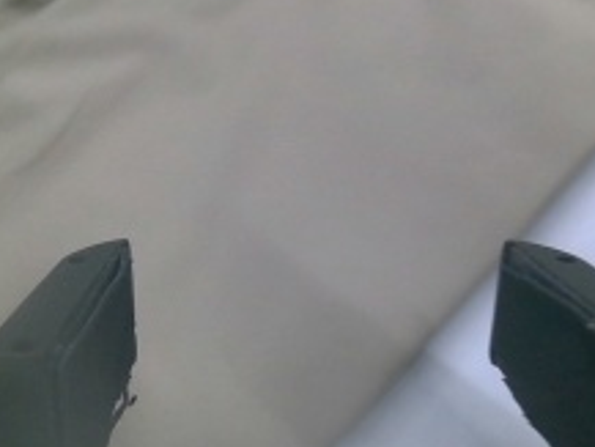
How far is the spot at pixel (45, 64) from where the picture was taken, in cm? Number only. 20.0
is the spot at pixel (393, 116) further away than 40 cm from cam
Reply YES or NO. NO
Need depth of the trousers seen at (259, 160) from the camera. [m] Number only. 0.170
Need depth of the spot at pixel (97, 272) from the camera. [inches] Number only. 3.4
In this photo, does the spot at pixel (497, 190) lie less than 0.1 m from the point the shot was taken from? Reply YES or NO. NO
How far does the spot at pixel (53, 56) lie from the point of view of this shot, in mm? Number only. 202
